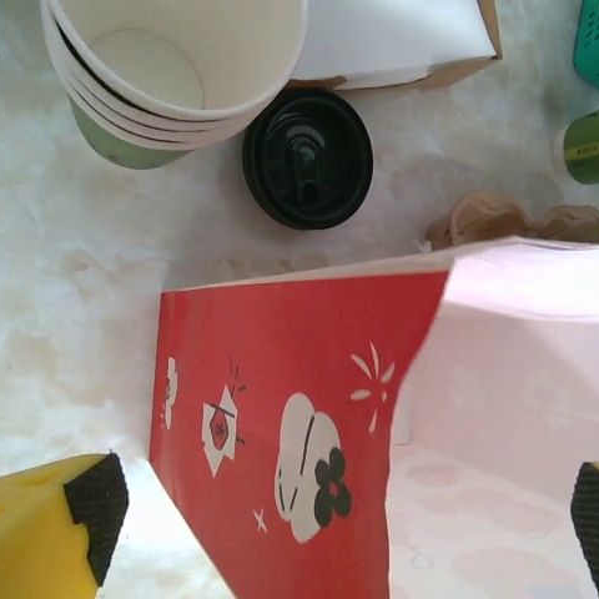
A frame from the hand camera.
Q: If the loose black lid near <307, 155> were pulled directly toward the stacked cups near <169, 75>, would it move to the right or left in the image?
A: Left.
Q: Which side edge of the image does the loose black lid near <307, 155> fail to be nearer to than the stacked cups near <169, 75>, left or right?
A: Left.
